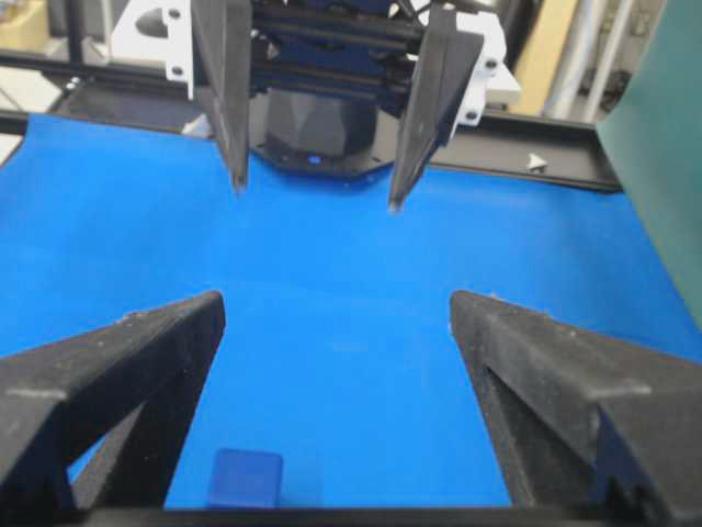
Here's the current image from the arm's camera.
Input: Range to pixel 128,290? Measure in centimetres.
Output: 57.8cm
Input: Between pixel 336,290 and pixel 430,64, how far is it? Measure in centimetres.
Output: 37.3cm
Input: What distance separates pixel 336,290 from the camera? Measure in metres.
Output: 0.617m
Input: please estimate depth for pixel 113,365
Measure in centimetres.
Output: 10.1cm
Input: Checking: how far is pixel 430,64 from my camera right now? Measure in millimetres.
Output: 257mm
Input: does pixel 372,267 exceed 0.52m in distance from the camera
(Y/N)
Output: Y
